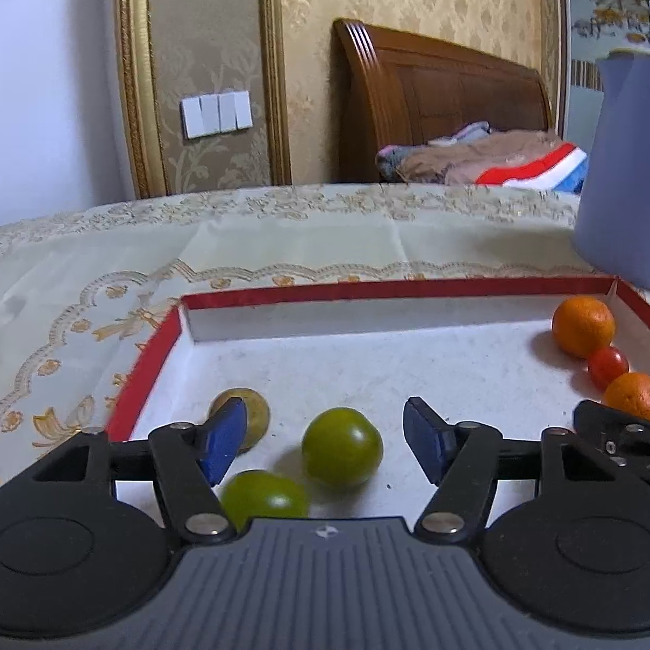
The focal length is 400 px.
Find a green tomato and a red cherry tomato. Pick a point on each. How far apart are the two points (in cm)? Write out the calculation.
Green tomato: at (343, 447), depth ≈ 15.2 cm
Red cherry tomato: at (605, 364), depth ≈ 19.1 cm
Gap in the image plane ≈ 15.7 cm
Depth gap = 19.1 - 15.2 = 3.9 cm
Distance = √(gap in the image plane² + depth gap²) = √(15.7² + 3.9²) = 16.2 cm
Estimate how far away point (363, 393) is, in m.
0.21
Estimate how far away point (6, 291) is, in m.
0.33
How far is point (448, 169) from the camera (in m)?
0.96
